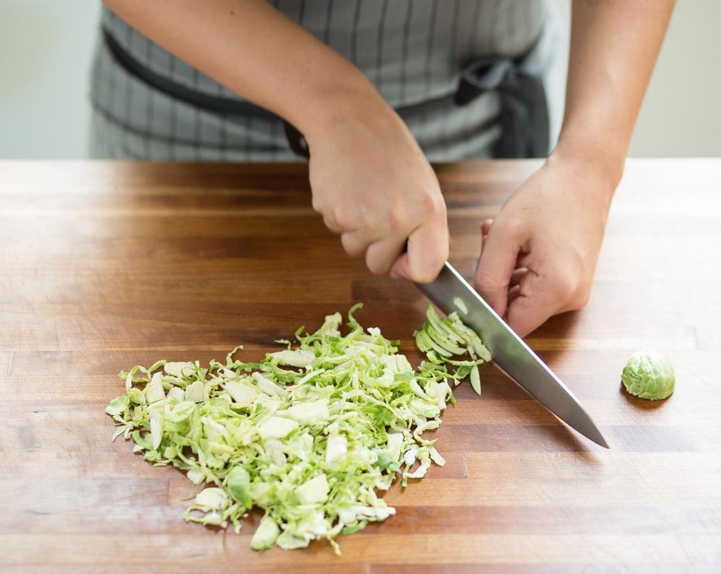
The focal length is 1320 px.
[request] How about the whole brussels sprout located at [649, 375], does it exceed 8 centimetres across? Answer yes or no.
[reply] no
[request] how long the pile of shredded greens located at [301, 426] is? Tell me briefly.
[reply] My estimate is 21.9 centimetres.
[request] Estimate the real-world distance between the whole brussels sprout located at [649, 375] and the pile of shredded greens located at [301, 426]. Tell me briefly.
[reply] 21.6 centimetres or so.
